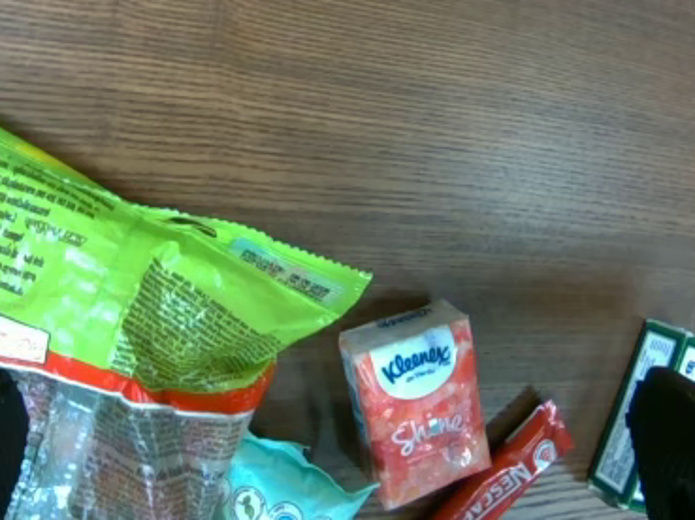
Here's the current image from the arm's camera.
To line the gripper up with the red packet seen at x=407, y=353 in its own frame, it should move 31 mm right and 94 mm down.
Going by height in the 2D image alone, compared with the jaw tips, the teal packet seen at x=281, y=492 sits lower.
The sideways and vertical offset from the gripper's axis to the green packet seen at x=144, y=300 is 57 mm left and 42 mm down.
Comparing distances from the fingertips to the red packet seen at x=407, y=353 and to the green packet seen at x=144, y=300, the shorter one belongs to the green packet.
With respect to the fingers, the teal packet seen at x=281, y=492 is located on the left.
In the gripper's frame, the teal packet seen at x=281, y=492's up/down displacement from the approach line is 134 mm down.
